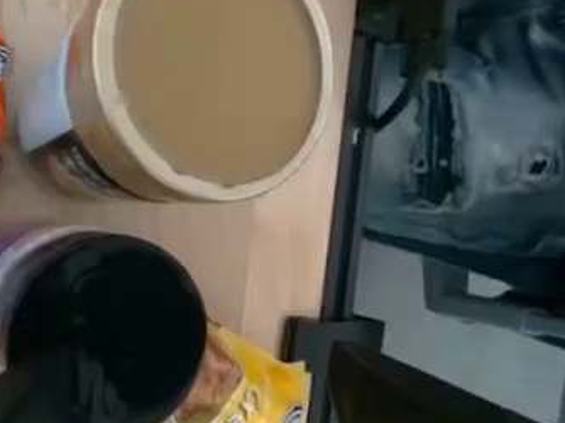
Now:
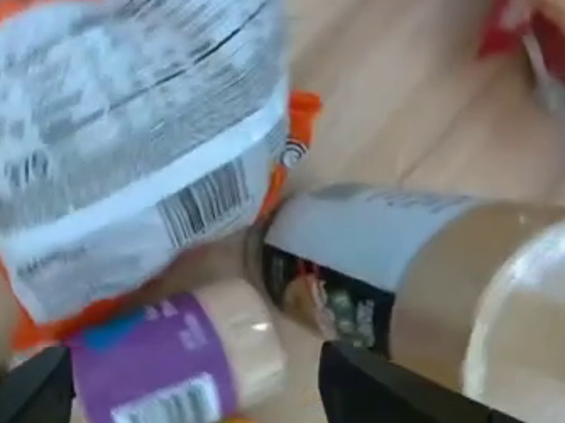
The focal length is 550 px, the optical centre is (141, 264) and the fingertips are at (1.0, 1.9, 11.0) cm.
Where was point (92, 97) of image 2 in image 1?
out of view
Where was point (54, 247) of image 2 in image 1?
out of view
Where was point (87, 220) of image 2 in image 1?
out of view
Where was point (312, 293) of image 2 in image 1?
[61, 170]
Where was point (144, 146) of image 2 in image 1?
out of view
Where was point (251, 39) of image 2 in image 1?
out of view
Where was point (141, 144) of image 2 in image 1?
out of view
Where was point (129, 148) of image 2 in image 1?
out of view
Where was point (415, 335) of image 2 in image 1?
[104, 153]
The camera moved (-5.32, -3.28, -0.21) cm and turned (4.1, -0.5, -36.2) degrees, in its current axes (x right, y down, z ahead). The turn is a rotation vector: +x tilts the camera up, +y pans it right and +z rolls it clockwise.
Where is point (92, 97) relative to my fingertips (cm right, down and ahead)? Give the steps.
Same point in image 1: out of view, so can't triangulate
Estimated depth ≈ 13.9 cm
Right of the camera = (x − centre x) × depth / focal length = (92 − 141) × 13.9 / 550 = -1.2 cm
Down from the camera = (y − centre y) × depth / focal length = (97 − 264) × 13.9 / 550 = -4.2 cm
From the fingertips = (right, down, depth) − fingertips = (-1.2, -4.2, 13.9) − (1.0, 1.9, 11.0) = (-2.2, -6.1, 2.9) cm
Between the fingers? no
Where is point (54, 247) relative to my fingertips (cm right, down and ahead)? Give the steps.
Same point in image 1: out of view, so can't triangulate
Estimated depth ≈ 15.4 cm
Right of the camera = (x − centre x) × depth / focal length = (54 − 141) × 15.4 / 550 = -2.4 cm
Down from the camera = (y − centre y) × depth / focal length = (247 − 264) × 15.4 / 550 = -0.5 cm
From the fingertips = (right, down, depth) − fingertips = (-2.4, -0.5, 15.4) − (1.0, 1.9, 11.0) = (-3.4, -2.4, 4.4) cm
Between the fingers? no
